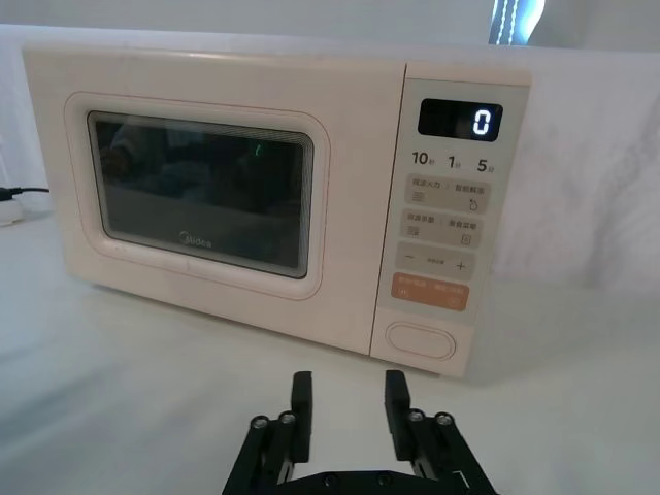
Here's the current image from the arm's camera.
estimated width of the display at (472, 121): 0.023 meters
